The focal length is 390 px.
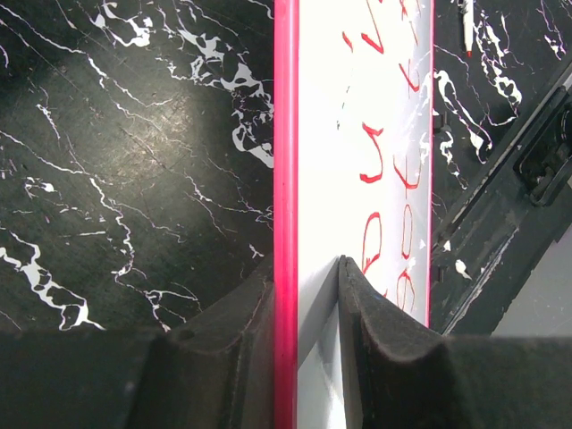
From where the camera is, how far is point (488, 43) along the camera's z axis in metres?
0.409

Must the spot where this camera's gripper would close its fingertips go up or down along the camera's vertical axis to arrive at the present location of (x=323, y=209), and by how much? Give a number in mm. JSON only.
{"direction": "up", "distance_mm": 21}

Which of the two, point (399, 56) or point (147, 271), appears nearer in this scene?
point (399, 56)

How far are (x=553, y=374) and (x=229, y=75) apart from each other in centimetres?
33.1

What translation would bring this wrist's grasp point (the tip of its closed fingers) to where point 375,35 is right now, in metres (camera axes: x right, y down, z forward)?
(0.034, -0.105, 0.032)

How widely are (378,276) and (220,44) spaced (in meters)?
0.239

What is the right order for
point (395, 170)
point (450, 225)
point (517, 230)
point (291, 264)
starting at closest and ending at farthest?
1. point (291, 264)
2. point (395, 170)
3. point (450, 225)
4. point (517, 230)

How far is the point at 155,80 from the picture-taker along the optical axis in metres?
0.311

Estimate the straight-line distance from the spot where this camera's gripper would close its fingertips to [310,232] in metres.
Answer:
0.033

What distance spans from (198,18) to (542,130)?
0.391m

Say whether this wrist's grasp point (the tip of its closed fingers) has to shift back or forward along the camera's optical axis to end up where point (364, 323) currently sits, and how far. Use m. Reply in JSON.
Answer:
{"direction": "back", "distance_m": 0.068}

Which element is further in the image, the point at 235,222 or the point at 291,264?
the point at 235,222

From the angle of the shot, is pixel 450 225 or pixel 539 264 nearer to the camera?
pixel 450 225

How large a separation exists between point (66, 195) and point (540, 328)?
0.516 m

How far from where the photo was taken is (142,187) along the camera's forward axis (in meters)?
0.311

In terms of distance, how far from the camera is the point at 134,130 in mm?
308

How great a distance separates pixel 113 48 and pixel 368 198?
0.796 ft

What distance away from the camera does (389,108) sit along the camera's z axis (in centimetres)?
20.6

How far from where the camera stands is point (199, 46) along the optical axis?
320 mm

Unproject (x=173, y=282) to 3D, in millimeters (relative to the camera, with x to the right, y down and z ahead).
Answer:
(-90, 55, 319)

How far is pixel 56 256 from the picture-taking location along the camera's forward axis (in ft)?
0.971

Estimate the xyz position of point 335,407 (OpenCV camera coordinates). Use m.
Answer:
(0.019, 0.073, 0.143)

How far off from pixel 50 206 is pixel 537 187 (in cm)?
48.4

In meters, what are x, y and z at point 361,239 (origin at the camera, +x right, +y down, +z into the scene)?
(0.033, 0.011, 0.166)

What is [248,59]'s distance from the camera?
0.331 m

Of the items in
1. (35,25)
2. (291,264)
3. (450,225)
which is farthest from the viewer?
(450,225)

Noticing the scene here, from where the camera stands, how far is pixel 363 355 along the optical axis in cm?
7.1
